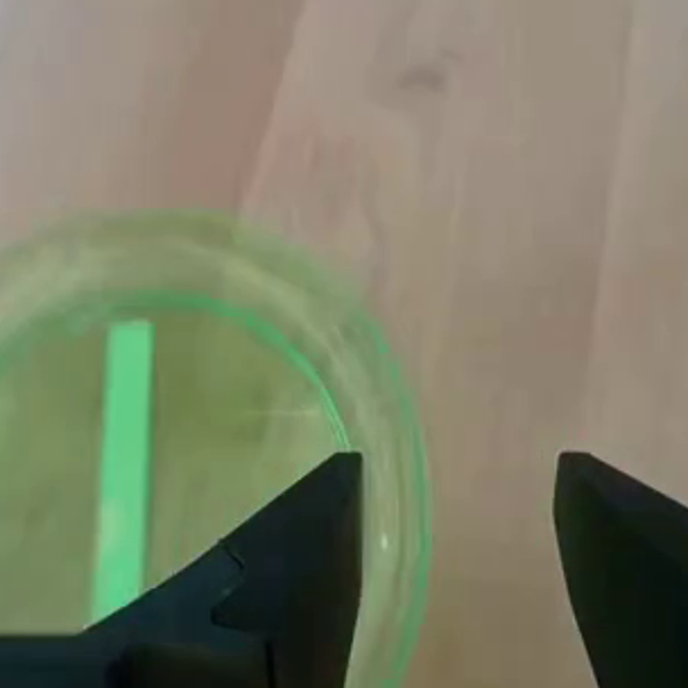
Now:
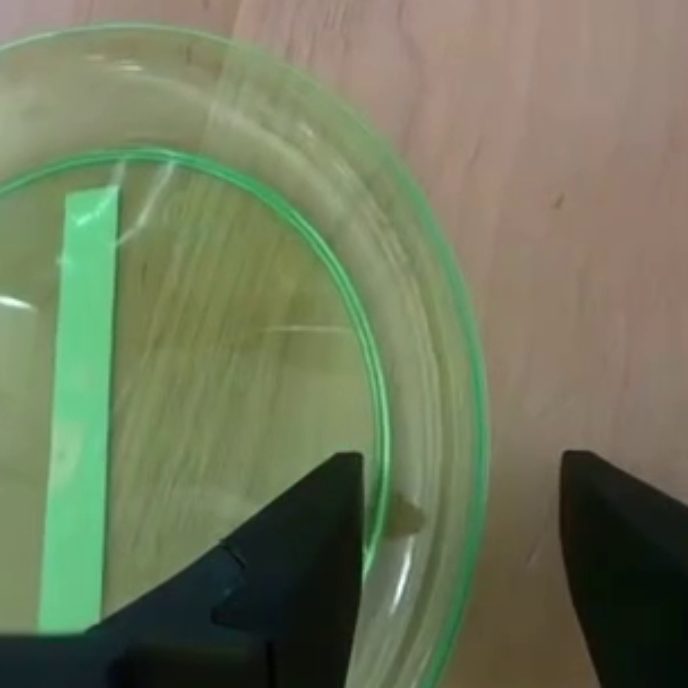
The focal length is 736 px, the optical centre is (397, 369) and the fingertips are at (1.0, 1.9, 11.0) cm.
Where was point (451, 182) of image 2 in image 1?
[403, 327]
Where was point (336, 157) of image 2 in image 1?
[320, 305]
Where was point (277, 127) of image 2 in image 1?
[276, 283]
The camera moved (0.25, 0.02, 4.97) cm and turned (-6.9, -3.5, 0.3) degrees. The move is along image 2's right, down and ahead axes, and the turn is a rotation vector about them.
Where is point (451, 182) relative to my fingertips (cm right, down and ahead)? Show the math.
In image 1: (403, 327)
Lens distortion: small
Corrected for the turn = (403, 327) rotated by (6.9, 3.5, -0.3) degrees = (448, 237)
Parallax in y = 237 − 182 = 55 px
Pixels from centre = 237 − 369 = -132 px
Depth = (focal length × move down − pixels from centre × move ahead) ÷ parallax = (736 × 0.02 − (-132) × 4.97) ÷ 55 = (14.72 − (-656.04)) ÷ 55 = 670.76 ÷ 55 = 12.2 cm
Right of the camera = (x − centre x) × depth ÷ focal length = (451 − 397) × 12.2 ÷ 736 = 0.9 cm
Down from the camera = (y − centre y) × depth ÷ focal length = (182 − 369) × 12.2 ÷ 736 = -3.1 cm
From the fingertips = (right, down, depth) − fingertips = (0.9, -3.1, 12.2) − (1.0, 1.9, 11.0) = (-0.1, -5.0, 1.2) cm
Between the fingers? no
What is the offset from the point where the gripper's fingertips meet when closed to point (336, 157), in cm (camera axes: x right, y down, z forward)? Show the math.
In image 1: (320, 305)
Lens distortion: small
Corrected for the turn = (320, 305) rotated by (6.9, 3.5, -0.3) degrees = (364, 215)
Parallax in y = 215 − 157 = 58 px
Pixels from centre = 215 − 369 = -154 px
Depth = (focal length × move down − pixels from centre × move ahead) ÷ parallax = (736 × 0.02 − (-154) × 4.97) ÷ 58 = (14.72 − (-765.38)) ÷ 58 = 780.1 ÷ 58 = 13.5 cm
Right of the camera = (x − centre x) × depth ÷ focal length = (336 − 397) × 13.5 ÷ 736 = -1.1 cm
Down from the camera = (y − centre y) × depth ÷ focal length = (157 − 369) × 13.5 ÷ 736 = -3.9 cm
From the fingertips = (right, down, depth) − fingertips = (-1.1, -3.9, 13.5) − (1.0, 1.9, 11.0) = (-2.1, -5.8, 2.5) cm
Between the fingers? no
